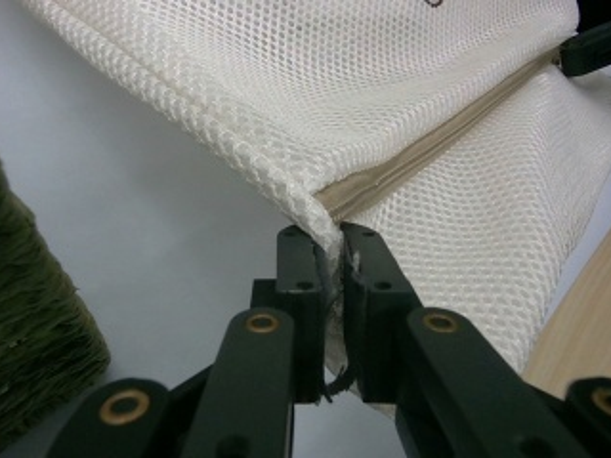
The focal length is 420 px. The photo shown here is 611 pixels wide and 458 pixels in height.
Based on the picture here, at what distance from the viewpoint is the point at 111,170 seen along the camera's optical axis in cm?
19.3

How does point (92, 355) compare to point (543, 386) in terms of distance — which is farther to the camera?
point (543, 386)

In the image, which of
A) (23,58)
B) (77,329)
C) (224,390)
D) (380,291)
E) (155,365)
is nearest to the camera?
(224,390)

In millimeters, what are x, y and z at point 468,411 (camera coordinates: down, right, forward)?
(22, 20, 50)

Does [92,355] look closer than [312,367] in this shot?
No

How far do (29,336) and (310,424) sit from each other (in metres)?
0.109

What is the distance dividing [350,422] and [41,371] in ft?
0.372

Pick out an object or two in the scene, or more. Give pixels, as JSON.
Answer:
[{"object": "tan zipper", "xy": [422, 155]}]

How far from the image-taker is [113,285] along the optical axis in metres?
0.165

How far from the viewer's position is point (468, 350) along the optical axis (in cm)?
6.1

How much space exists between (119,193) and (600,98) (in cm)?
35.8

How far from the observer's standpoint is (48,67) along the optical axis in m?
0.214

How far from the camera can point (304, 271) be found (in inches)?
3.15

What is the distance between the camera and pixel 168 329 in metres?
0.163

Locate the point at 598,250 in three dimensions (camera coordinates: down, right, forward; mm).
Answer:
(15, 195, 280)

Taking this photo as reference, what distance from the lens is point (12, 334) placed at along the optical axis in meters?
0.086

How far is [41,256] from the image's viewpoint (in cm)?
7.2

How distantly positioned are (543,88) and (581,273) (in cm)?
12.6
